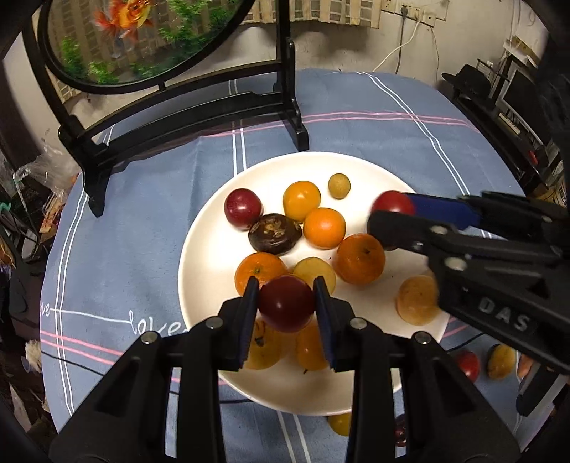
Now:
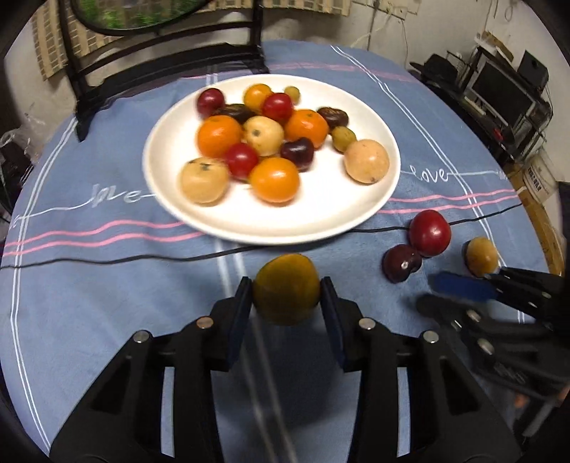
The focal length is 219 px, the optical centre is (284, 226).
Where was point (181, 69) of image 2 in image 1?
[201, 128]
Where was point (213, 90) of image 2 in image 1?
[246, 193]
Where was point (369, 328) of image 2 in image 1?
on the gripper
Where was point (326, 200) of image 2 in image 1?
hidden
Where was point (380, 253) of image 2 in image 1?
hidden
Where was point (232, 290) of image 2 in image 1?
[285, 422]
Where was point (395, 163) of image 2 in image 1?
hidden
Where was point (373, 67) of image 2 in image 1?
[419, 108]
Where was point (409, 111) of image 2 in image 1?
[462, 181]
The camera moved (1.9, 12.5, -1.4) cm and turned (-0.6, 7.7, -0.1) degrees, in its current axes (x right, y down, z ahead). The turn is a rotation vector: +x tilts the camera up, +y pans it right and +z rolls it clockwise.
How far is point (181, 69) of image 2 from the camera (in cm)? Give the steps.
In image 1: (201, 128)
Lens distortion: too large to triangulate
Depth by eye ~ 28.1 cm
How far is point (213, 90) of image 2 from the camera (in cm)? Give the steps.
In image 1: (246, 193)
Lens distortion: too large to triangulate
Depth by eye ~ 20.7 cm
